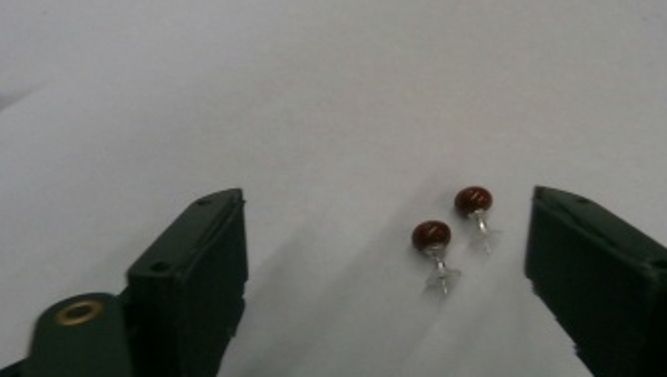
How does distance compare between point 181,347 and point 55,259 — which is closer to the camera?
point 181,347

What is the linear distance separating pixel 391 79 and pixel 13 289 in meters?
0.14

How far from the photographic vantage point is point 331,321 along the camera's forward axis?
0.12 m

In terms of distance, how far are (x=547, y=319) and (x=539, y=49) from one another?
4.46 inches

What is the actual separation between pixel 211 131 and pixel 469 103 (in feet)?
0.31

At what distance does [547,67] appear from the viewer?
17.3cm

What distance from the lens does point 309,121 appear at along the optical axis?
0.498 feet

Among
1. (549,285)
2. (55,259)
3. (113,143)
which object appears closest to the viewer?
(549,285)

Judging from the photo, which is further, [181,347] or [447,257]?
[447,257]

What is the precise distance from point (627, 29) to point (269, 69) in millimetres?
159

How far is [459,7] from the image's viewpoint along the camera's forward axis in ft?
0.62

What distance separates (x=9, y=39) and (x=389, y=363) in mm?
174

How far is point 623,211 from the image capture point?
0.14 m

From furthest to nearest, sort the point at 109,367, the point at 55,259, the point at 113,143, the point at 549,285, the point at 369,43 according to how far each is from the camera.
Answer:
1. the point at 369,43
2. the point at 113,143
3. the point at 55,259
4. the point at 549,285
5. the point at 109,367

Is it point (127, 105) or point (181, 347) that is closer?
point (181, 347)

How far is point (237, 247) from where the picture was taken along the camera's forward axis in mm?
91

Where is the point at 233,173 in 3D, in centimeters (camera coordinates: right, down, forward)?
(-3.2, -0.5, 13.9)

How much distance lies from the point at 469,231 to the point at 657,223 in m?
0.07

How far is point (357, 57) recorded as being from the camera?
0.17 meters

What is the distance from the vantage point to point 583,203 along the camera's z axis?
8.4cm

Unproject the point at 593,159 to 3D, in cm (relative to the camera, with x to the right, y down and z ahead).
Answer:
(9.2, -1.0, 15.2)

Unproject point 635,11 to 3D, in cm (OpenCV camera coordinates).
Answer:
(13.9, -8.2, 19.6)

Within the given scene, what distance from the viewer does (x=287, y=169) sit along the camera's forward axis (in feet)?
0.46
